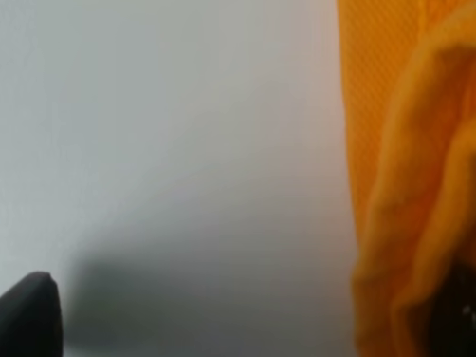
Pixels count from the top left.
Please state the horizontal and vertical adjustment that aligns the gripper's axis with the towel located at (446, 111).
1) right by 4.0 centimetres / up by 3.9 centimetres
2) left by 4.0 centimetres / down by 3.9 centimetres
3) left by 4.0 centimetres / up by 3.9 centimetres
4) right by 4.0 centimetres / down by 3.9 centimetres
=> 1) right by 4.0 centimetres / up by 3.9 centimetres
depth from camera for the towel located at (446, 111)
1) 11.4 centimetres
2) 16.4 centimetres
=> 1) 11.4 centimetres
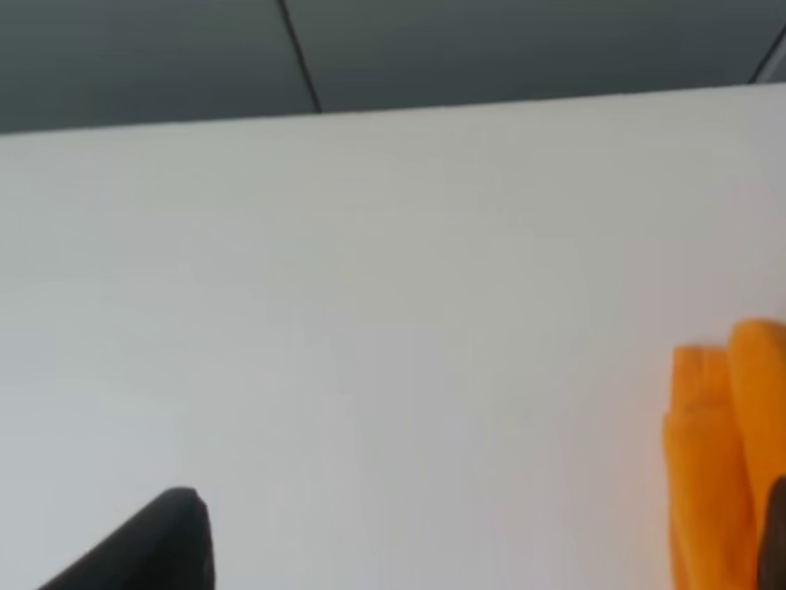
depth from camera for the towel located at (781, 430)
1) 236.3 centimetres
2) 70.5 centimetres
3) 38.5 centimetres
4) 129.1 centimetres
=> 3) 38.5 centimetres
